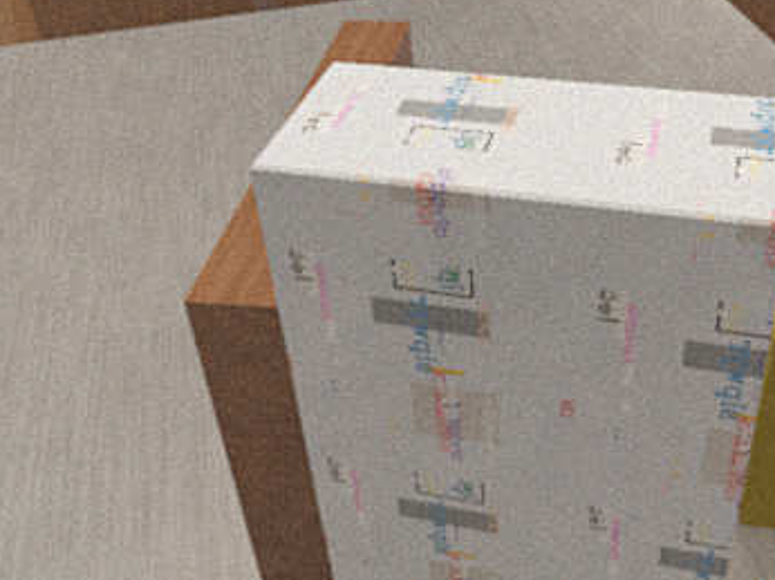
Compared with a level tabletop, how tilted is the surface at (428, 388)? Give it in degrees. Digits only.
90

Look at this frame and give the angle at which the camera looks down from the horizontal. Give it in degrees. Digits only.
39

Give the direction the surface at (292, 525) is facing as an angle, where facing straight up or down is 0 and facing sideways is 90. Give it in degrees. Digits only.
90

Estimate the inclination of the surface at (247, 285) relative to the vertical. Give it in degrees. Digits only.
90

